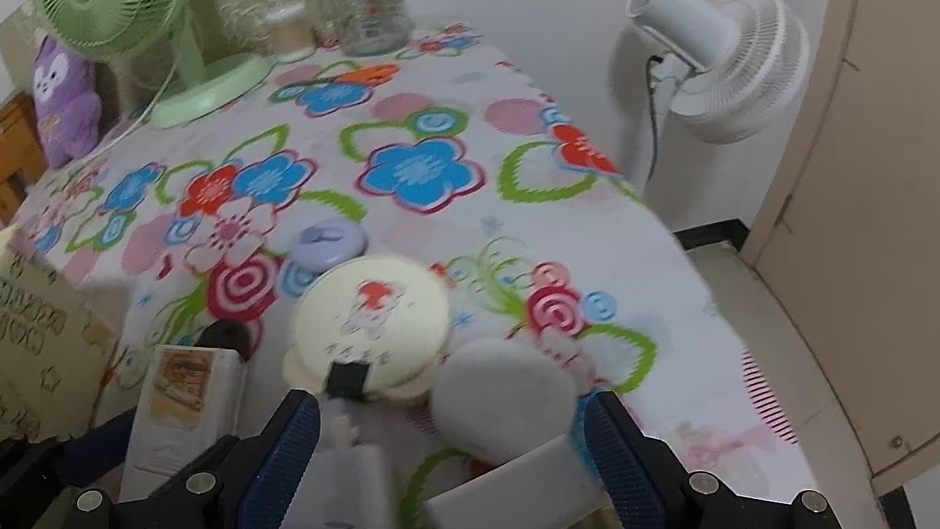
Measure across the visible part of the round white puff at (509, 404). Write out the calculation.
Actual size ≈ 5.3 cm
Edges: (432, 388), (573, 417)
Apparent size = sqrt((573 - 432)^2 + (417 - 388)^2) = 144 px
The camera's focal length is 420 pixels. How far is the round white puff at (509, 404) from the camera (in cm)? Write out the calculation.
Depth = focal length * actual size / apparent size = 420 * 5.3 / 144 = 15.5 cm
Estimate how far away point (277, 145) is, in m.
0.32
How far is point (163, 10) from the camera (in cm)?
28.0
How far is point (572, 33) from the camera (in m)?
0.60
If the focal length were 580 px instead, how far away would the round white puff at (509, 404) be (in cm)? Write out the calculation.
Depth = focal length * actual size / apparent size = 580 * 5.3 / 144 = 21.3 cm
